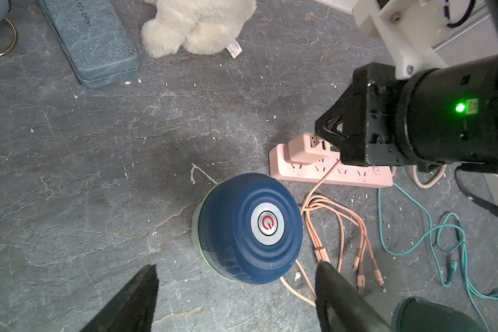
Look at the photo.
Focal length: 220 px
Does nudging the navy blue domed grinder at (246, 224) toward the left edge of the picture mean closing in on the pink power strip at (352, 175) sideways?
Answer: no
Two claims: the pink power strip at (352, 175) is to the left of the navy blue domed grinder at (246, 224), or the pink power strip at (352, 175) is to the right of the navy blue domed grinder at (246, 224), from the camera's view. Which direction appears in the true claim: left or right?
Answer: right
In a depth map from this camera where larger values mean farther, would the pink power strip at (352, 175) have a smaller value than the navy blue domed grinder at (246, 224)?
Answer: no
